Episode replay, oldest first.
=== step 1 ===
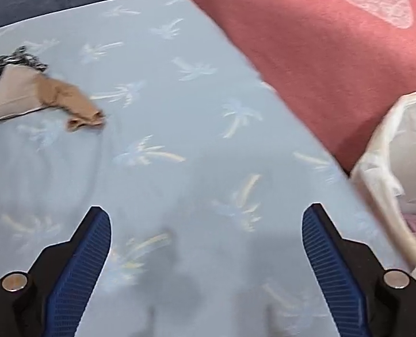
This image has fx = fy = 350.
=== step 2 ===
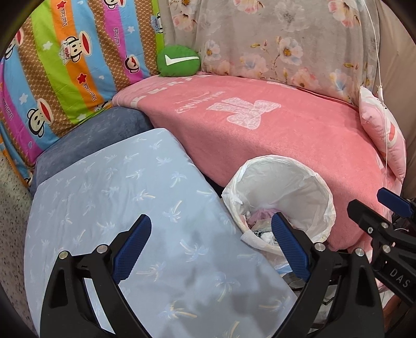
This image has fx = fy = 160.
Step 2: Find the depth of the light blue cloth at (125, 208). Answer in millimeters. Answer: 320
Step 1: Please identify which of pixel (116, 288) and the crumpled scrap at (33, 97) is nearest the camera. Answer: pixel (116, 288)
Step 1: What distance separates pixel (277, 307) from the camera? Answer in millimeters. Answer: 225
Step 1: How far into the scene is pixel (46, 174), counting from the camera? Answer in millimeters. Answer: 285
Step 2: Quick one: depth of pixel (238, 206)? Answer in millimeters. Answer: 305
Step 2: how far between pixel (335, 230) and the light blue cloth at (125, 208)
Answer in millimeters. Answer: 578
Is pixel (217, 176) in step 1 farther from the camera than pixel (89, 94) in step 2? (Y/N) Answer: N
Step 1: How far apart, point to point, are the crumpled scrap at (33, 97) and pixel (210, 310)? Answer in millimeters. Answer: 260
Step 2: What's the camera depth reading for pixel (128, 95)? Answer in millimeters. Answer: 853
